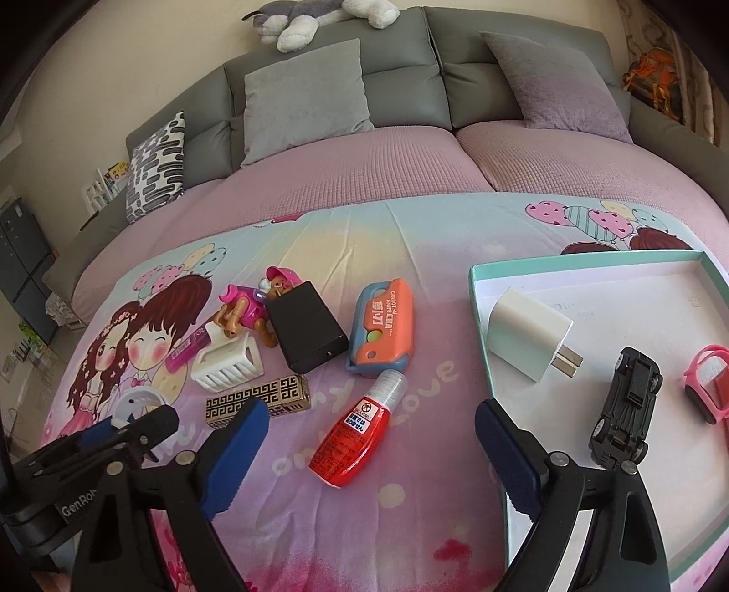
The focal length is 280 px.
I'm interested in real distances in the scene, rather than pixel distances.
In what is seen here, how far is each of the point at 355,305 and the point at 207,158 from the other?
1.066m

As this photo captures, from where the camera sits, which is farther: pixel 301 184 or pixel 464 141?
pixel 464 141

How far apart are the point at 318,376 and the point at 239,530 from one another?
0.121 metres

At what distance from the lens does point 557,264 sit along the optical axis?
16.7 cm

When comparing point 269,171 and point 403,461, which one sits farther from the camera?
point 269,171

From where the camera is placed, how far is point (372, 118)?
0.677 m

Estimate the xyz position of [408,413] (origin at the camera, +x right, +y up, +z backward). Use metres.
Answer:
(0.023, -0.054, -0.159)

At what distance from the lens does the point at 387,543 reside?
0.364ft

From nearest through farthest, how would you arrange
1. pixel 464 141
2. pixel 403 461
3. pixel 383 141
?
1. pixel 403 461
2. pixel 383 141
3. pixel 464 141

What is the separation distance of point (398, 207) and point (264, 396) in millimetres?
252

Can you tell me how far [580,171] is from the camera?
322mm

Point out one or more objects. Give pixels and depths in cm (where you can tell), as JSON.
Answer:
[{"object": "patterned gold lighter", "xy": [287, 392], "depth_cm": 17.1}, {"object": "tray", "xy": [479, 292]}, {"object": "red bottle", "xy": [353, 437], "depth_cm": 14.0}, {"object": "white charger", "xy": [529, 342], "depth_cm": 12.6}, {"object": "orange-and-blue cutter", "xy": [382, 329], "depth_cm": 17.8}, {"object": "black box", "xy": [308, 333], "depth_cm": 17.7}]

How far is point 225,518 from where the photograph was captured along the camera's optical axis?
13.0 centimetres

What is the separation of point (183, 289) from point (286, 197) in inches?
9.36

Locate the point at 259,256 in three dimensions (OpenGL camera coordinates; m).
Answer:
(-0.129, 0.077, -0.303)

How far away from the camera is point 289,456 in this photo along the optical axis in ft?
0.511

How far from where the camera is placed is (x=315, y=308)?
185mm

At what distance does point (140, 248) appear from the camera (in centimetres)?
58.8
